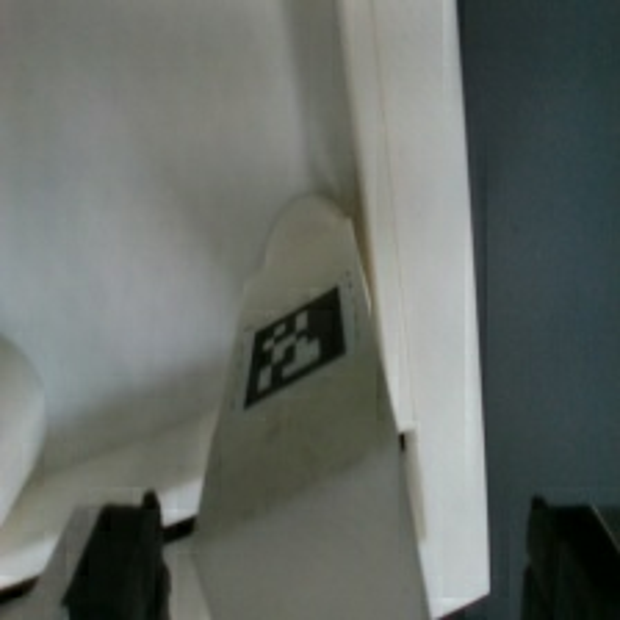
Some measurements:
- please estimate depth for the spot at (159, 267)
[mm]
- 152 millimetres from the camera.
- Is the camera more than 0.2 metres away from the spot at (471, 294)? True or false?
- false
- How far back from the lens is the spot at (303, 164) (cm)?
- It's about 14.6 centimetres away.
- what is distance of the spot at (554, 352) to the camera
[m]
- About 0.166 metres.
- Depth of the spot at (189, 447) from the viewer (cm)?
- About 15.4 centimetres.
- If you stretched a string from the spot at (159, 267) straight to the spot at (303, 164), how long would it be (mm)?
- 54 millimetres or so.
